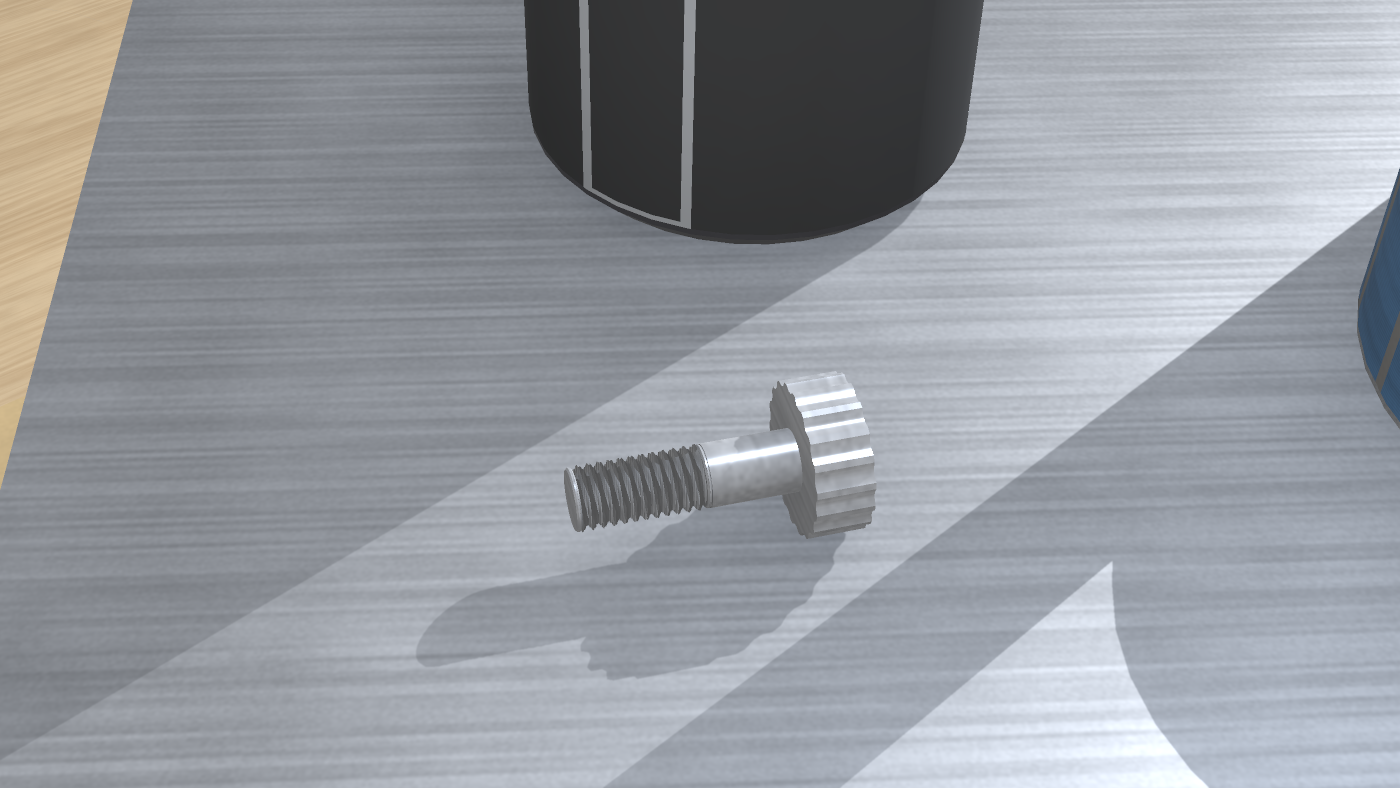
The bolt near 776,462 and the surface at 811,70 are 6 centimetres apart.
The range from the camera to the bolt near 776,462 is 23 centimetres.
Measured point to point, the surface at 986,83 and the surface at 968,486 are 9 centimetres apart.
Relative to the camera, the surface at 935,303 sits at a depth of 27 centimetres.
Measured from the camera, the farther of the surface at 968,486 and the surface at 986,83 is the surface at 986,83.
